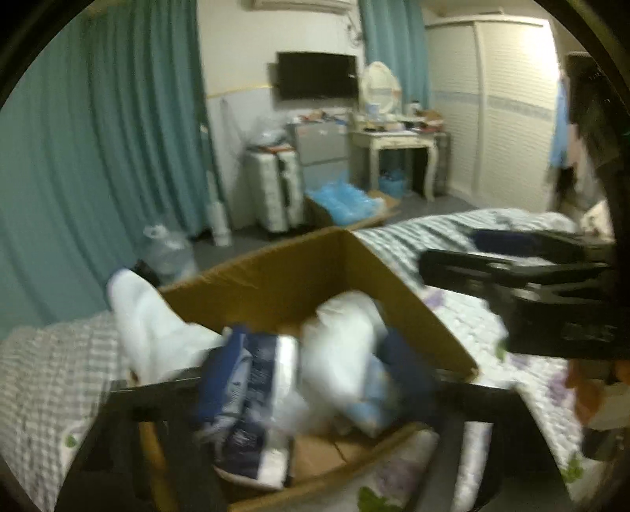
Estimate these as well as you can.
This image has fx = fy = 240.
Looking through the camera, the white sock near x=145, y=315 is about 13 centimeters away.
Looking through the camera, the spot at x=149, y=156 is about 142 centimeters away.
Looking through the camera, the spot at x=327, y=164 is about 163 centimeters away.
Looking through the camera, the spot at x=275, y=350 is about 16 centimeters away.
